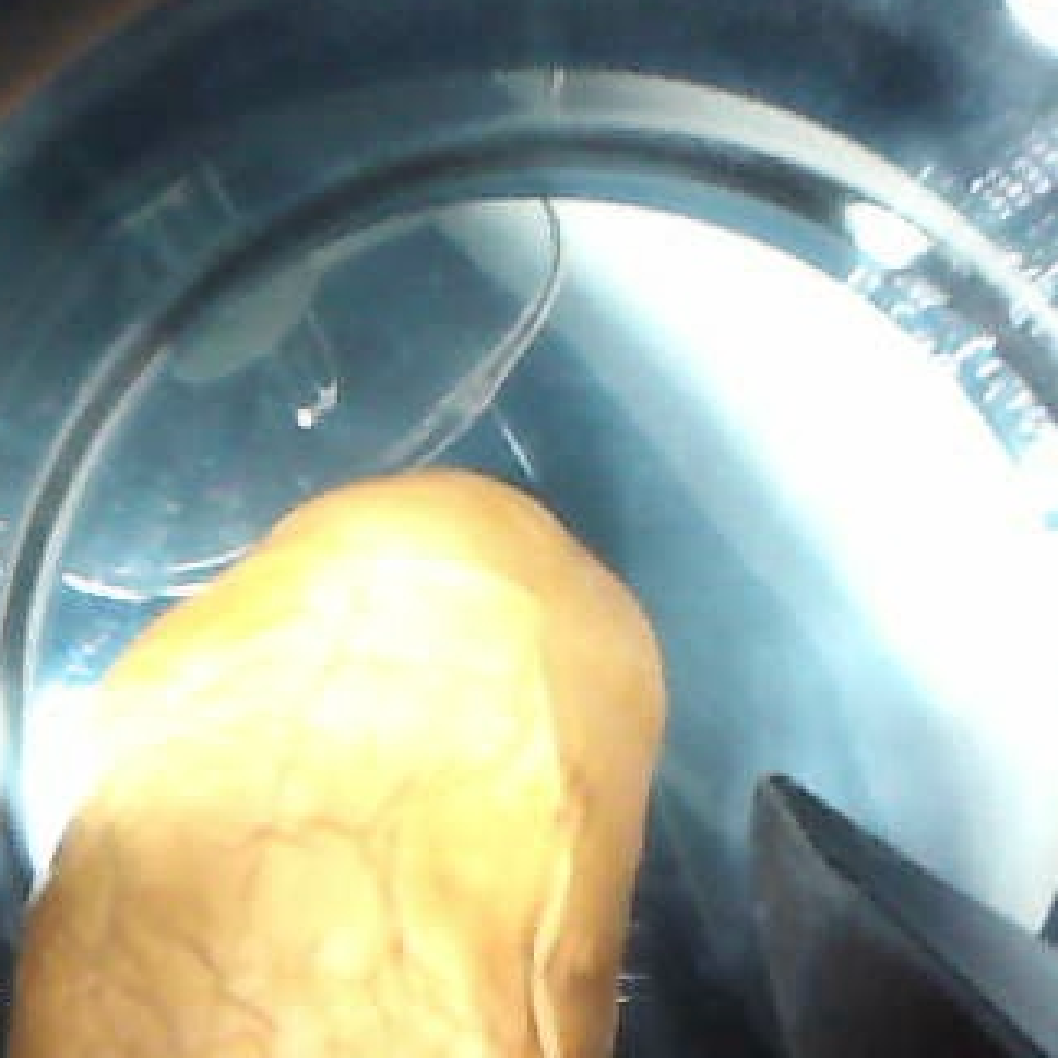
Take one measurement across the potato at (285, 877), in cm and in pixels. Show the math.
True size ~ 4.3 cm
Endpoints: (63, 848), (622, 922)
Size in pixels = sqrt((622 - 63)**2 + (922 - 848)**2) = 564 px
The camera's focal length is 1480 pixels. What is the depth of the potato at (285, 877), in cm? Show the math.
Depth = focal length * true size / size in pixels = 1480 * 4.3 / 564 = 11.3 cm
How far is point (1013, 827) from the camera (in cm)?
17.3
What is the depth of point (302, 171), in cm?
18.0
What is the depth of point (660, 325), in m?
0.184
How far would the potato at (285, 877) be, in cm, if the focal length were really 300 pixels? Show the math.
Depth = focal length * true size / size in pixels = 300 * 4.3 / 564 = 2.3 cm
